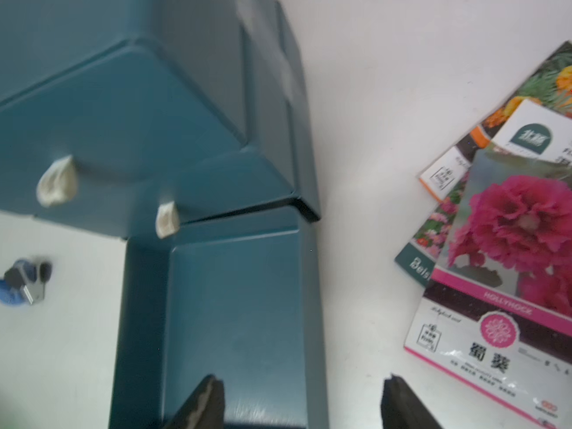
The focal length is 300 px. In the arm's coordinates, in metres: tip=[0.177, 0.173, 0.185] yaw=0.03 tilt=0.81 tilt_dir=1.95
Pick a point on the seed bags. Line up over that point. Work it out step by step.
Seed bags: at (520, 235)
Going straight down, the gripper lands at: (365, 345)
Gap right in the picture: about 0.125 m
Gap up in the picture: about 0.080 m
Picture right, in the arm's axes = (cos(yaw), sin(yaw)) = (cos(0.03), sin(0.03)) = (1.000, 0.030)
Picture up, in the arm's axes = (-sin(yaw), cos(yaw)) = (-0.030, 1.000)
Move = gap right * picture right + gap up * picture up = 0.125 * (1.000, 0.030) + 0.080 * (-0.030, 1.000) = (0.123, 0.084) m
New position = tip + move = (0.177, 0.173) + (0.123, 0.084) = (0.300, 0.257) m
Distance to move = sqrt(0.123^2 + 0.084^2) = 0.149 m
Lined up before moving (within 0.02 m)? 0.149 >= 0.02, so no
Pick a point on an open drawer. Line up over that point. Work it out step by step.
Open drawer: at (237, 318)
Going straight down, the gripper lands at: (365, 345)
Gap right in the picture: about -0.127 m
Gap up in the picture: about 0.020 m
Picture right, in the arm's axes = (cos(yaw), sin(yaw)) = (cos(0.03), sin(0.03)) = (1.000, 0.030)
Picture up, in the arm's axes = (-sin(yaw), cos(yaw)) = (-0.030, 1.000)
Move = gap right * picture right + gap up * picture up = -0.127 * (1.000, 0.030) + 0.020 * (-0.030, 1.000) = (-0.128, 0.016) m
New position = tip + move = (0.177, 0.173) + (-0.128, 0.016) = (0.049, 0.189) m
Distance to move = sqrt((-0.128)^2 + 0.016^2) = 0.129 m
Lined up before moving (within 0.02 m)? 0.129 >= 0.02, so no
